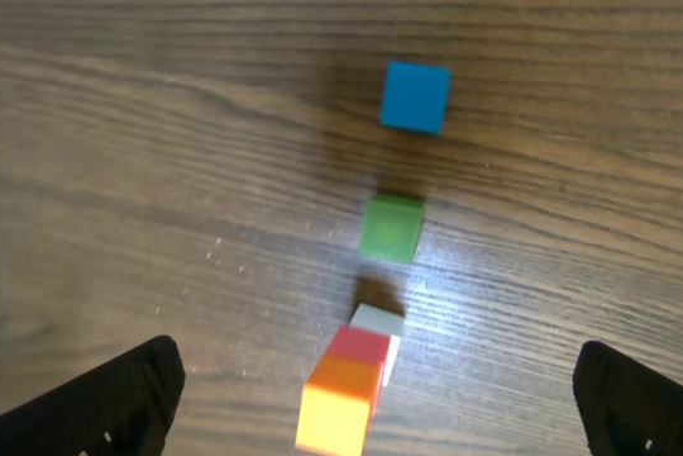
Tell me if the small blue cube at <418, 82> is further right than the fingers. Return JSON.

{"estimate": true}

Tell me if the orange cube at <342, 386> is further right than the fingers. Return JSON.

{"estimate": false}

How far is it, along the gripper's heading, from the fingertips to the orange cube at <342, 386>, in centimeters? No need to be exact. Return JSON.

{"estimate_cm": 4}

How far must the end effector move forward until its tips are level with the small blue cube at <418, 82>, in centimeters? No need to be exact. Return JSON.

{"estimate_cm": 11}

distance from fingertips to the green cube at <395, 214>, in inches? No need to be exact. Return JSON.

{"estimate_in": 4}

